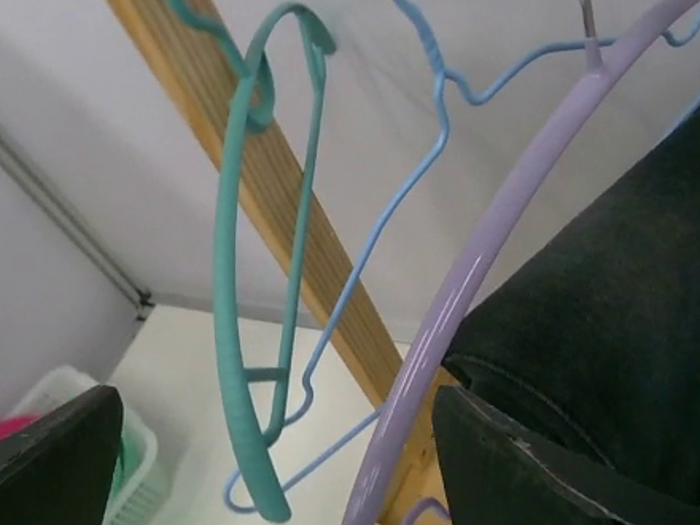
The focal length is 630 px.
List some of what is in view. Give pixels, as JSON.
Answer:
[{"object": "teal hanger", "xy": [231, 320]}, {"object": "lilac hanger", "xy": [506, 209]}, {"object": "black trousers", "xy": [673, 287]}]

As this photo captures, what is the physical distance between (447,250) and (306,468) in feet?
0.966

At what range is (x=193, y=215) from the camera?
0.796 m

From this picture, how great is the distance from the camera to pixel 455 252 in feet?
2.163

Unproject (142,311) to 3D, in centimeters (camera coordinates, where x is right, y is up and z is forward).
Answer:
(-35.7, -8.3, 104.0)

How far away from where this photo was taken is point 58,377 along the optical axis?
807 millimetres

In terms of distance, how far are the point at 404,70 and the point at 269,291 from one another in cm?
43.7

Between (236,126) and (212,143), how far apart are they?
0.166 ft

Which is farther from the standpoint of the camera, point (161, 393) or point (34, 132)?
point (161, 393)

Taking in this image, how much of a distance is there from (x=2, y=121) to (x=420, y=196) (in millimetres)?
564

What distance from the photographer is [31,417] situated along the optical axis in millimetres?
782

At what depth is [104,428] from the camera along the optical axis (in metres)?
0.125

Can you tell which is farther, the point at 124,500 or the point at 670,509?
the point at 124,500

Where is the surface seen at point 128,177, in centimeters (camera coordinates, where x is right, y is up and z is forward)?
(-28.3, 10.8, 78.1)

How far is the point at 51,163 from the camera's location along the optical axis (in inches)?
32.44

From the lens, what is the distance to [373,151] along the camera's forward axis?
59.1 cm

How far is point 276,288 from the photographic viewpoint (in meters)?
0.857

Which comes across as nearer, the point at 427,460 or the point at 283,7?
the point at 283,7
